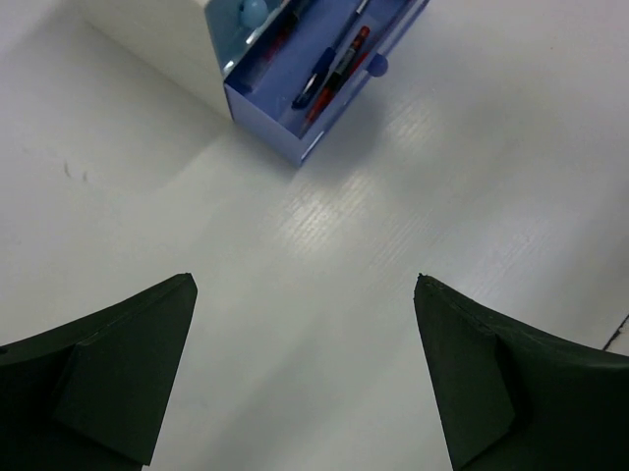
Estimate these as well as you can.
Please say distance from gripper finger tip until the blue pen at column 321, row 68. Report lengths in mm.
Estimated at 277 mm.
